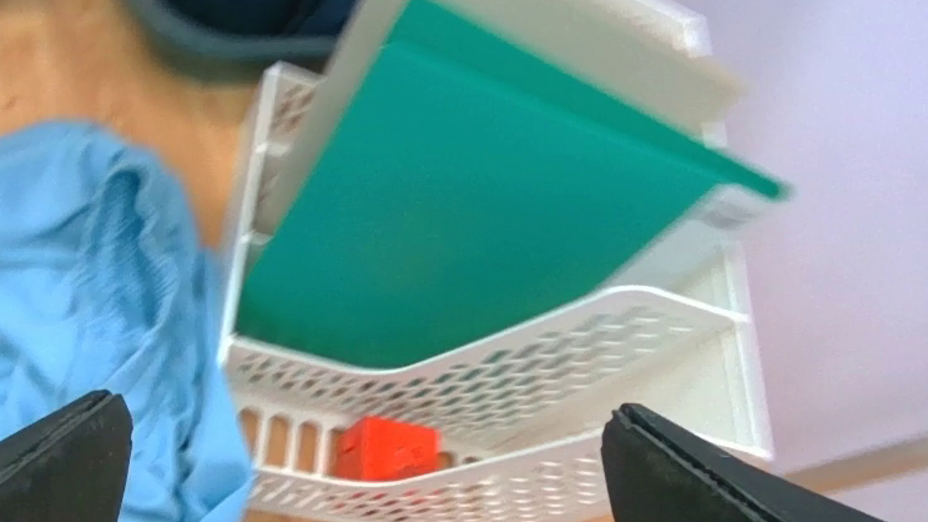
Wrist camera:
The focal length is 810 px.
How far is the red block near [387, 446] from the end effector fingertips?
(1) 24.2 cm
(2) 42.3 cm
(3) 13.8 cm
(4) 7.9 cm

(2) 42.3 cm

